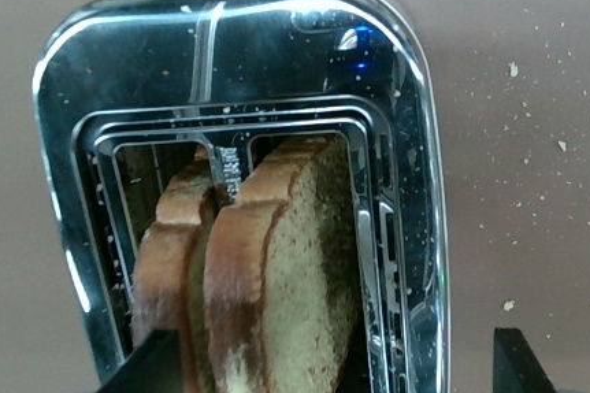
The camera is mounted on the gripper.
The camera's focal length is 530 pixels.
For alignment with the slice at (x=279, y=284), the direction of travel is left.
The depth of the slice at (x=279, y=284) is 6.8 inches.
